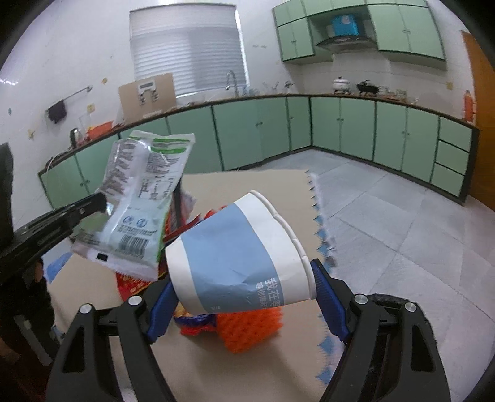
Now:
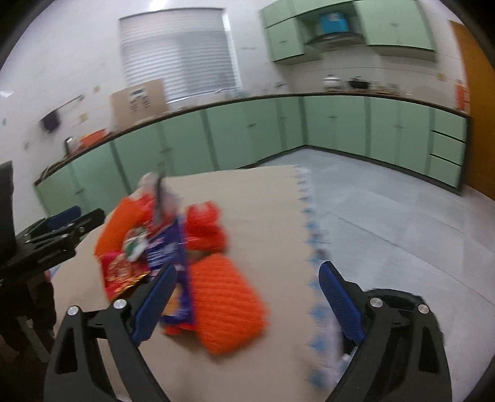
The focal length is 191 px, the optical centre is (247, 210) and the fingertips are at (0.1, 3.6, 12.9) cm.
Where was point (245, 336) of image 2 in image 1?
[258, 336]
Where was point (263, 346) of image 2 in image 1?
[274, 346]
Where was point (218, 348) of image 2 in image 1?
[233, 347]
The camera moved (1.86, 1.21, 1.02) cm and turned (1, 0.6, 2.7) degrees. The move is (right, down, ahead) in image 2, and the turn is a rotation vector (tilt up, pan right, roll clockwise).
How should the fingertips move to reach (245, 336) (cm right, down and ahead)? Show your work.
In image 1: (258, 336)
Lens distortion: too large to triangulate
Depth ≈ 14.6 cm
Right of the camera ≈ -0.2 cm
Down from the camera ≈ 11.4 cm
From the fingertips = (right, down, depth) - fingertips = (-0.2, 11.4, 14.6) - (0.1, 3.6, 12.9) = (-0.3, 7.8, 1.7) cm
Is that point where the fingertips would close? no
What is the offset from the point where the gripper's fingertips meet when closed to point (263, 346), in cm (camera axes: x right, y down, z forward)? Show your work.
In image 1: (274, 346)
Lens distortion: too large to triangulate
Depth ≈ 14.8 cm
Right of the camera ≈ 1.5 cm
Down from the camera ≈ 13.0 cm
From the fingertips = (right, down, depth) - fingertips = (1.5, 13.0, 14.8) - (0.1, 3.6, 12.9) = (1.4, 9.4, 1.9) cm
Is that point where the fingertips would close? no
